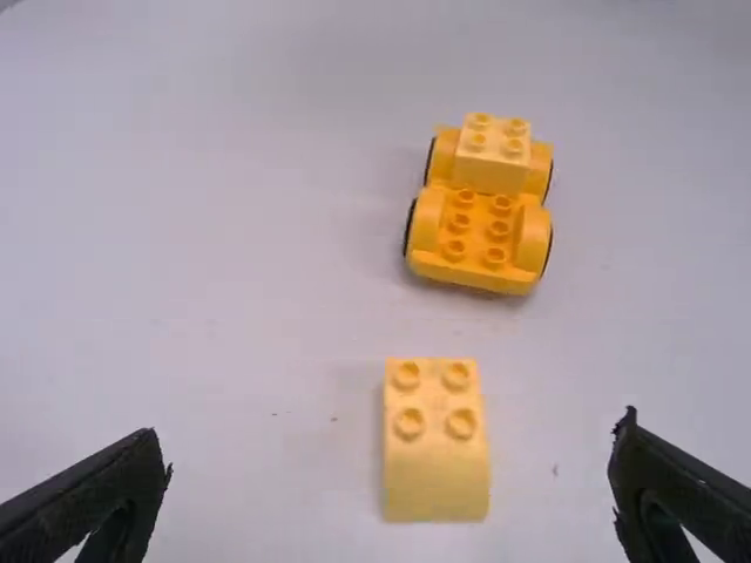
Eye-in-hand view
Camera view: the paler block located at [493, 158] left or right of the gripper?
Right.
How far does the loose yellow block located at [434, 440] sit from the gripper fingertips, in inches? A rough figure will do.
About 2 in.
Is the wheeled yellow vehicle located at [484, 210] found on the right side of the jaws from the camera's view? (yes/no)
Yes.
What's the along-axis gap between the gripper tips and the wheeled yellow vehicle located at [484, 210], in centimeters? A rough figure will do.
About 13 cm.
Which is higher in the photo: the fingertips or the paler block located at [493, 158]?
The paler block located at [493, 158].
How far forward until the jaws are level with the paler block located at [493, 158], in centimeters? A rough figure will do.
About 13 cm.
